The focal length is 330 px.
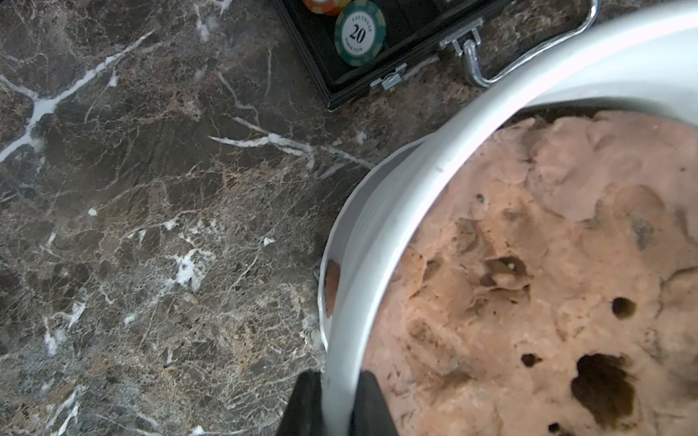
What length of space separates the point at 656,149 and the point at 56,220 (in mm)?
353

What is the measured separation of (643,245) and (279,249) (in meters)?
0.203

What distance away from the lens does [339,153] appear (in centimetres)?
24.8

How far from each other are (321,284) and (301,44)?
15.6 centimetres

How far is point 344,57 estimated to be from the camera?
0.235 meters

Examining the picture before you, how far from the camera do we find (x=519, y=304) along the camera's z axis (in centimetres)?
11.9

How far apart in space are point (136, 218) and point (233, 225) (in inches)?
2.91

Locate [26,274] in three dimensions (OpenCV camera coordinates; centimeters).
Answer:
(-24.7, 4.0, 25.1)

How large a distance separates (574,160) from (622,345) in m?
0.061

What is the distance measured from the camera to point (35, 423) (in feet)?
0.837

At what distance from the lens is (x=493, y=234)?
117 millimetres

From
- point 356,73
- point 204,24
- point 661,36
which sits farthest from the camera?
point 204,24

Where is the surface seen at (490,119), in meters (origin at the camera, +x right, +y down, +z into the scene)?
(0.032, -0.021, 0.076)

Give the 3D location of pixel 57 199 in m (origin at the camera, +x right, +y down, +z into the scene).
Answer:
(-0.223, -0.013, 0.248)

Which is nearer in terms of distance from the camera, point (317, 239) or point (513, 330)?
point (513, 330)

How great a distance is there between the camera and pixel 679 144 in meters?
0.112

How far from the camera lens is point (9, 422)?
0.836 feet

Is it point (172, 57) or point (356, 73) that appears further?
point (172, 57)

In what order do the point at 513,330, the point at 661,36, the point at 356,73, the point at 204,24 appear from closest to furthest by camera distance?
the point at 661,36 → the point at 513,330 → the point at 356,73 → the point at 204,24

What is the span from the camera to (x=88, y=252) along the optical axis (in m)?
0.250

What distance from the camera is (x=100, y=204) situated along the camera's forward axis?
0.249m

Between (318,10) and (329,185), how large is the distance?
0.378 ft
